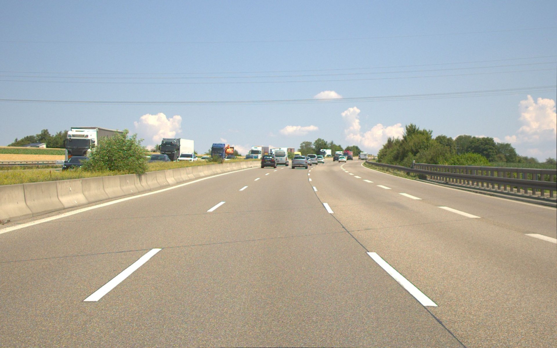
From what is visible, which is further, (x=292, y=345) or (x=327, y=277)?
(x=327, y=277)

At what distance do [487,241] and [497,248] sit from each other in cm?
159

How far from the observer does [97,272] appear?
13065 millimetres

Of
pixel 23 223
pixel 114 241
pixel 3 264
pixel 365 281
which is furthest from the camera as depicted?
pixel 23 223

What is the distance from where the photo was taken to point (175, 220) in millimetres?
24212

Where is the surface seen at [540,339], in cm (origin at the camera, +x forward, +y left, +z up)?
(854, -226, -144)

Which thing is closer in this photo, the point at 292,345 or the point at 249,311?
the point at 292,345

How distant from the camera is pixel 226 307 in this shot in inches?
401

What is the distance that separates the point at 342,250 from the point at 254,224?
22.2 ft

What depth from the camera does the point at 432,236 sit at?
66.3 feet

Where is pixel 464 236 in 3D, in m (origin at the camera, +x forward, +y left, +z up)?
(19.98, -3.77, -1.32)

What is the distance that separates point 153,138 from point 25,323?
116 ft

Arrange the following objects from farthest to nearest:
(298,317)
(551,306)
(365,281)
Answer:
(365,281) → (551,306) → (298,317)

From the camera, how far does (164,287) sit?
1171 cm

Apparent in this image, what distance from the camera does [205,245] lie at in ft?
57.4

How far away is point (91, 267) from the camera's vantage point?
13.8 meters

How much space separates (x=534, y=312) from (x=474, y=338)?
174 cm

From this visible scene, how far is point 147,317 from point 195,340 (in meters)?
1.30

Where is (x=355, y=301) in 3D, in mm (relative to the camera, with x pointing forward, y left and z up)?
(10678, -846, -1400)

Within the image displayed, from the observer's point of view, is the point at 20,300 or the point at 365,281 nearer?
the point at 20,300

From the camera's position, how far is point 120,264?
14176 millimetres

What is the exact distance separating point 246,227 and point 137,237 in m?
3.67

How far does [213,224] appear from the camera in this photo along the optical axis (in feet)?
76.0
